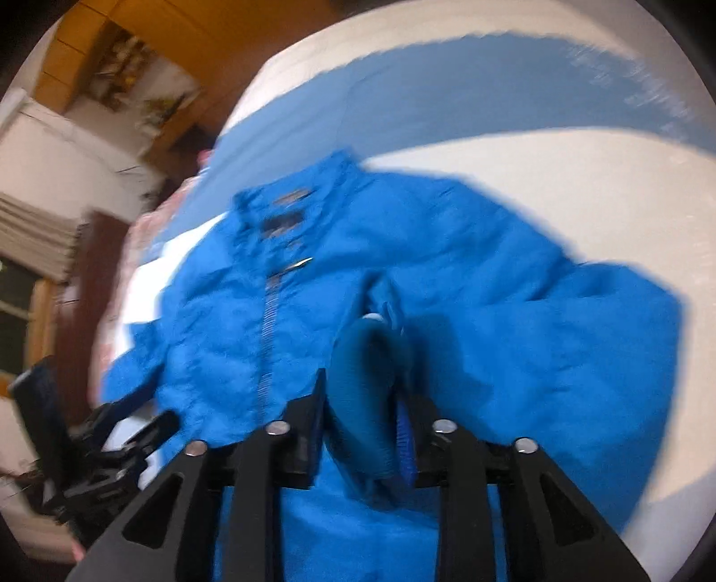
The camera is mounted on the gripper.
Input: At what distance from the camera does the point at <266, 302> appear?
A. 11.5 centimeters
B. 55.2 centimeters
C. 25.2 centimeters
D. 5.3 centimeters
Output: C
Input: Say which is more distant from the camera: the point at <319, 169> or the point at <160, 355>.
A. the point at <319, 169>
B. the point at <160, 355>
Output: B
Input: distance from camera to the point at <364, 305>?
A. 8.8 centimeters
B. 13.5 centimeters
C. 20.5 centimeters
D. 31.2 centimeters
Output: C
